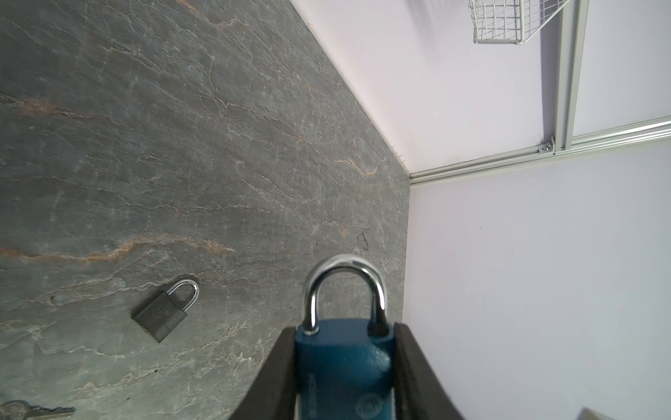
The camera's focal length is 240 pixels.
Ignore everything else; how wide is the small black padlock near (161,315) (mm)? Answer in JSON. Answer: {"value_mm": 30}
For the log: distance between the blue padlock near (343,349) and the silver shackle near (350,263) (mm)? Answer in JSON. Answer: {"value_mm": 26}
If I'm looking through this camera, how far away is the silver shackle near (350,263) (mm)? Answer in JSON. Answer: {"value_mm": 86}
